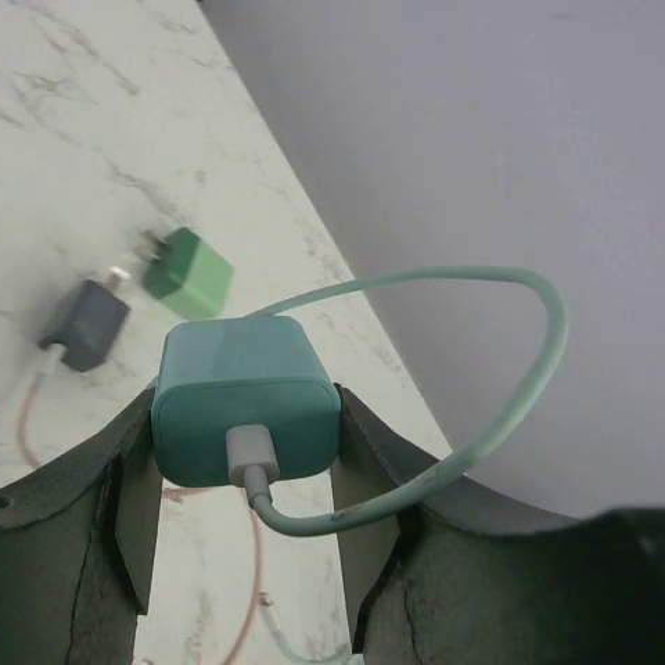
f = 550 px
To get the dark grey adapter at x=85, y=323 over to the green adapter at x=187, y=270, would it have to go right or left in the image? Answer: right
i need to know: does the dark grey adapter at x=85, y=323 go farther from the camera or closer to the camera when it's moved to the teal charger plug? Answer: closer
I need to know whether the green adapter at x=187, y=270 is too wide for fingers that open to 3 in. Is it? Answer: No.
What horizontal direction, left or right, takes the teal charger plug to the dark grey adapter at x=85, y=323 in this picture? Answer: left
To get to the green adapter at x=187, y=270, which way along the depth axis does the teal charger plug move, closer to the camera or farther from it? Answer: farther
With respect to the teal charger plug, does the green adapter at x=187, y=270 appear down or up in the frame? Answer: up
